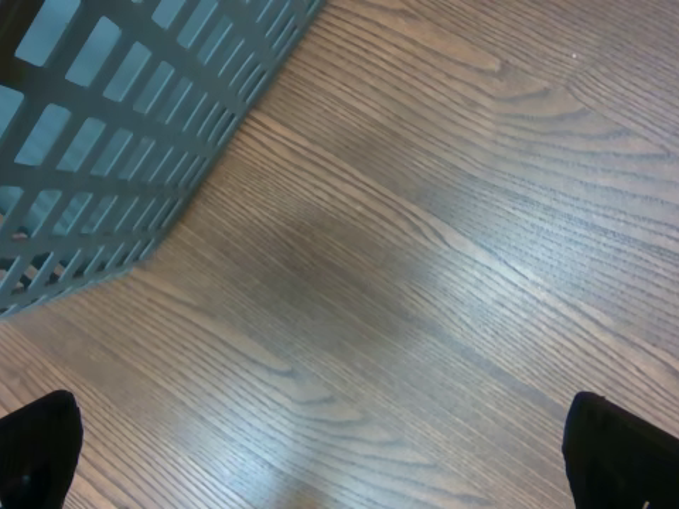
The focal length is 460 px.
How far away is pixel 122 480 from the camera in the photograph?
15.43 inches

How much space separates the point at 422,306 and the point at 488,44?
20.1cm

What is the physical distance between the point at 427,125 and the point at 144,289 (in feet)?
0.876

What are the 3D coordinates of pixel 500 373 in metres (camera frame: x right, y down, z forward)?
(0.121, 0.090, 0.352)

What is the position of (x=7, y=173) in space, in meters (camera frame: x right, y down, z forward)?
(-0.120, -0.030, 0.159)

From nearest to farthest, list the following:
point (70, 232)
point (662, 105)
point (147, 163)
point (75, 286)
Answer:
1. point (70, 232)
2. point (147, 163)
3. point (75, 286)
4. point (662, 105)

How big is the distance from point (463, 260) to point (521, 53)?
0.519 feet

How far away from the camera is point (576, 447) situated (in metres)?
0.095

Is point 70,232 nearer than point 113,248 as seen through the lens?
Yes

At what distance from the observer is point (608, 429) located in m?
0.085

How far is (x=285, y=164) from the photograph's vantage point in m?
0.366

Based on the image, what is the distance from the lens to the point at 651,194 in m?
0.336

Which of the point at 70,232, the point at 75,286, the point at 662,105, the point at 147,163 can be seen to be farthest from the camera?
the point at 662,105

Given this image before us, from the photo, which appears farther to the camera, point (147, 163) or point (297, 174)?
point (297, 174)

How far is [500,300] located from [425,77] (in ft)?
0.583

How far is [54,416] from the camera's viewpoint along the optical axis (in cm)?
8.4

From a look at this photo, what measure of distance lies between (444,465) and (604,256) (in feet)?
0.647

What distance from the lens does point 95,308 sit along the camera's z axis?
1.275 ft

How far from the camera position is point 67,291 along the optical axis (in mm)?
275

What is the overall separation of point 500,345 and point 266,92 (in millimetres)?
267

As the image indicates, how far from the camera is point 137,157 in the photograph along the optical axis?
0.792 feet

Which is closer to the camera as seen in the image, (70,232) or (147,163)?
(70,232)

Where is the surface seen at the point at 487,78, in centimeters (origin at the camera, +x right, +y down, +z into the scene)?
(10.9, -13.1, 34.6)
